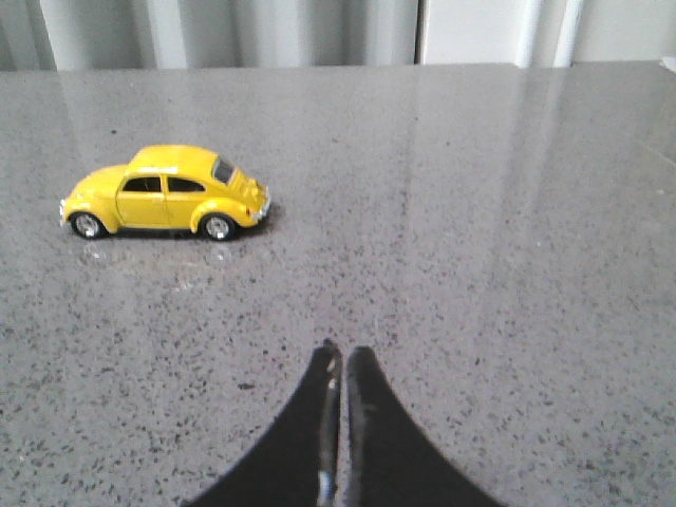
Say the depth of the spot at pixel (161, 483). Use centimeters. Roughly is fine. Don't use digits.
Sixteen centimetres.
Say the depth of the spot at pixel (142, 117). Use centimeters. Roughly is fine. Don't use digits.
Forty-six centimetres.
Say the depth of the spot at pixel (143, 105). Use centimeters. Roughly is fine. Don't use digits.
Forty-nine centimetres.
Say the depth of the spot at pixel (194, 473). Use centimeters. Roughly is fine. Don't use digits.
Sixteen centimetres.
Say the depth of the spot at pixel (603, 377). Use centimeters. Roughly is fine. Don't use digits.
Twenty centimetres.
Say the depth of the spot at pixel (367, 143). Use centimeters. Roughly is fine. Don't use digits.
Forty-one centimetres.
The spot at pixel (143, 105) from the spot at pixel (603, 377), distance? Use centimeters. Roughly is fine. Don't use digits.
Forty-four centimetres.
Between the spot at pixel (142, 117) and the spot at pixel (161, 483), what's the distance? Use centimeters. Roughly is fine. Don't use digits.
Thirty-seven centimetres.
